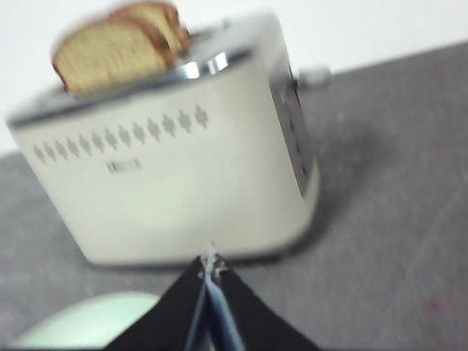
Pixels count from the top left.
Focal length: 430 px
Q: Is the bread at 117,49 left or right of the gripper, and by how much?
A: The side-to-side move that centers the gripper on the bread at 117,49 is 70 mm to the left.
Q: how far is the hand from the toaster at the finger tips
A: The separation between the fingertips and the toaster measures 204 mm.
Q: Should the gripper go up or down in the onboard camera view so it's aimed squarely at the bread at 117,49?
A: To line up on the bread at 117,49, the camera view shows the gripper should go up.
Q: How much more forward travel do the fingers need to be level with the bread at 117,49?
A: Counting only the direction the gripper points, the bread at 117,49 is ahead of the jaw tips by 234 mm.
